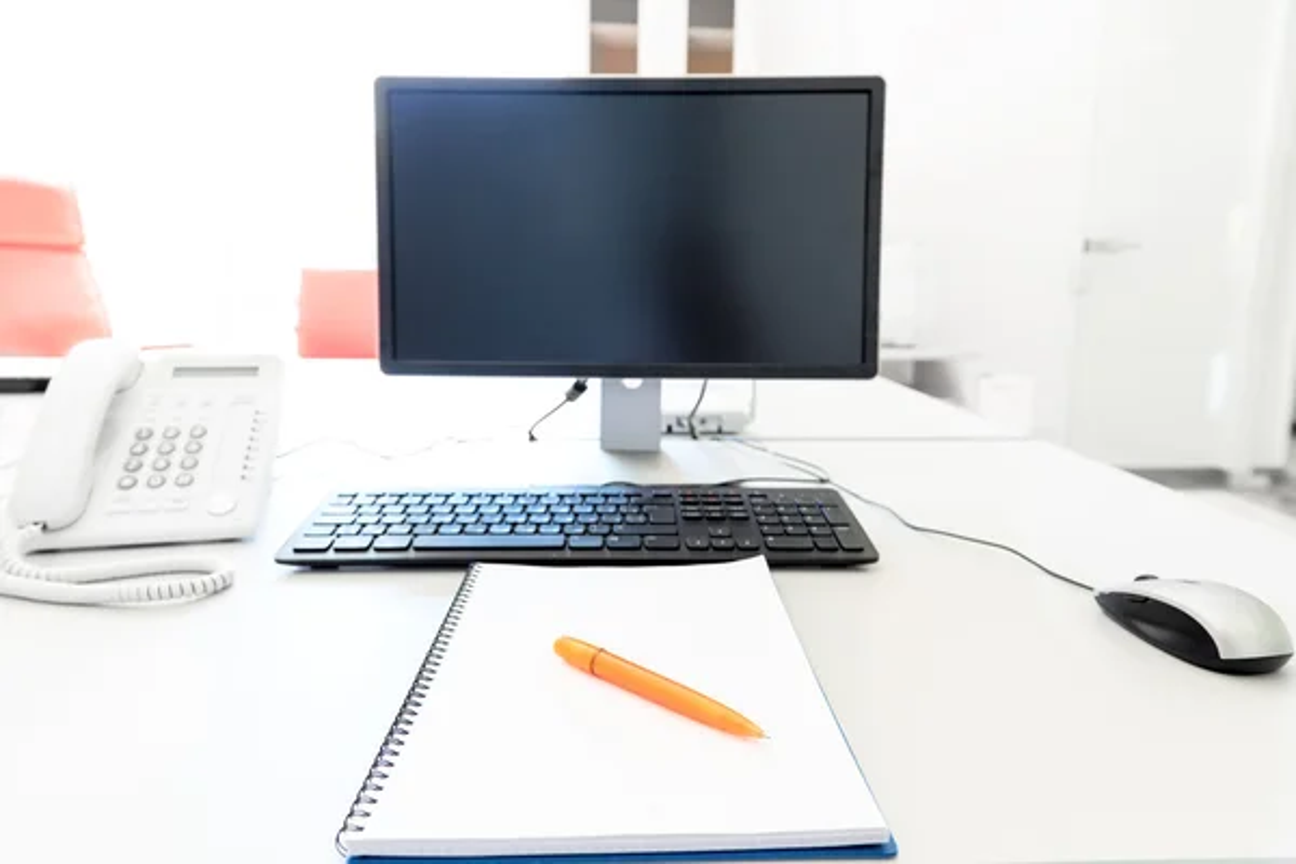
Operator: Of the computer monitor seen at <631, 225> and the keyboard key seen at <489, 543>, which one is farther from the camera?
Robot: the computer monitor
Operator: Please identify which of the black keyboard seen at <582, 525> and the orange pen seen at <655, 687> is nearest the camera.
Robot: the orange pen
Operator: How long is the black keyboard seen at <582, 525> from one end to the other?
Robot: 44.6 centimeters
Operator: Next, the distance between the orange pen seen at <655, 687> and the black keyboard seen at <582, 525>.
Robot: 25.5 centimeters
